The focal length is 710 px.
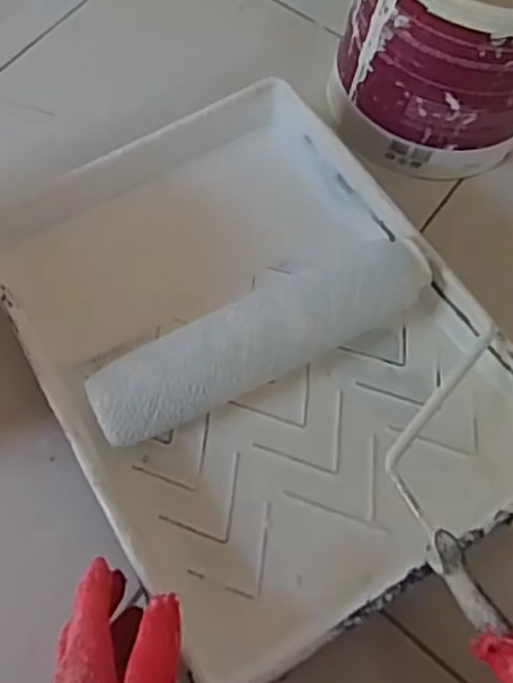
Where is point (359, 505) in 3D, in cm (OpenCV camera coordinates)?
(6.1, 9.9, 49.4)

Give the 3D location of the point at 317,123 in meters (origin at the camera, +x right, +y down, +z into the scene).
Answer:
(0.047, -0.178, 0.563)

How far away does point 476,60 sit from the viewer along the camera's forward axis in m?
0.494

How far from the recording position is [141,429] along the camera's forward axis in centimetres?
46.0

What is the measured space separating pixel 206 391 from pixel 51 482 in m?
0.151

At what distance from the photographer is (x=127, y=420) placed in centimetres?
45.6

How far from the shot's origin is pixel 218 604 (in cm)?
46.1

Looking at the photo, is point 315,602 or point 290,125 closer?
point 315,602

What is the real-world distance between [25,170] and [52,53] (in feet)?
0.434

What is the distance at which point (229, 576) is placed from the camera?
0.469 meters

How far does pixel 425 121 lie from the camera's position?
22.07 inches

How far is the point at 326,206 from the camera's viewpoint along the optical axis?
1.868 feet

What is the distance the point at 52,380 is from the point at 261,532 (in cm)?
16.5

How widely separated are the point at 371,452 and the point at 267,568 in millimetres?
102

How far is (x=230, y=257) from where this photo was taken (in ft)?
1.840

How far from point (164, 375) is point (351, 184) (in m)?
0.219

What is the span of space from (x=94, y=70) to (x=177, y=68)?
83 millimetres

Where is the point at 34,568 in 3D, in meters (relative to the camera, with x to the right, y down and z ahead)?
(-0.166, 0.163, 0.537)

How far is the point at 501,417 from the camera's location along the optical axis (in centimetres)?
51.5
